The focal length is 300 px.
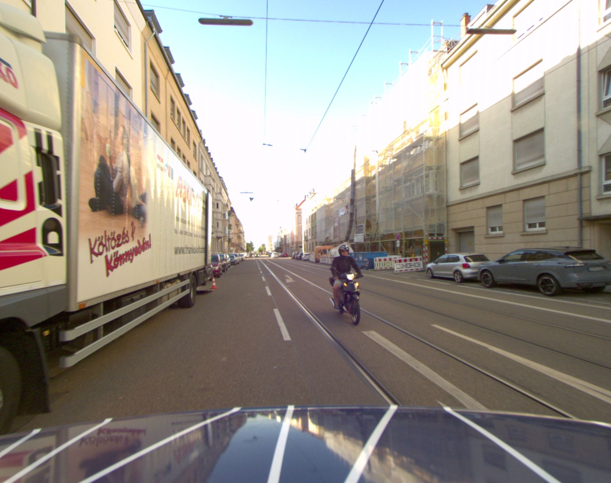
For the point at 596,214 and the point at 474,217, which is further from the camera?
the point at 474,217

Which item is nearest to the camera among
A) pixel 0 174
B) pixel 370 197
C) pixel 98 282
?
pixel 0 174

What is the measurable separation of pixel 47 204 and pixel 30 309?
3.23 ft

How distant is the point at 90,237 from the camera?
136 inches

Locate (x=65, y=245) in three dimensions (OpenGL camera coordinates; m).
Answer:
(-2.44, -0.04, -2.98)

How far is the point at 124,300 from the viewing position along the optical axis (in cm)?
423

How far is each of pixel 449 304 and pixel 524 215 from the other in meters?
9.78

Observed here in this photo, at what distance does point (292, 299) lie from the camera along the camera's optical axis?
1093cm

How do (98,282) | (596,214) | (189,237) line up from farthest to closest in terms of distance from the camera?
(596,214) > (189,237) > (98,282)

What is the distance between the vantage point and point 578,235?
13.4 m

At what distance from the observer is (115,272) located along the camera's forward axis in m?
4.06

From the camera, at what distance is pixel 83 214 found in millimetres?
3302

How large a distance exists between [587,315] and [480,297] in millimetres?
3330

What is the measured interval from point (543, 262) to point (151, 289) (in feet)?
40.0

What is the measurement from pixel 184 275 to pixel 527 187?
1656 centimetres

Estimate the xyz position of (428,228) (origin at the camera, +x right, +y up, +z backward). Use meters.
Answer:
(9.61, 0.95, -24.48)

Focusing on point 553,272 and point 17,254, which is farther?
point 553,272

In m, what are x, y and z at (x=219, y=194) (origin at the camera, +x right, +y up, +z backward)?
(-14.79, 7.90, -51.58)

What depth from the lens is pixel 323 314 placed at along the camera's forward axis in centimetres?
818

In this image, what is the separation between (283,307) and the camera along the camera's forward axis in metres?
9.17

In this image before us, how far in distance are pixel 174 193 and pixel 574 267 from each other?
11960mm

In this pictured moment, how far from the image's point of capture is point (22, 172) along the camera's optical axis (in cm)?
264

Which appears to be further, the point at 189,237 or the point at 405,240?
the point at 405,240
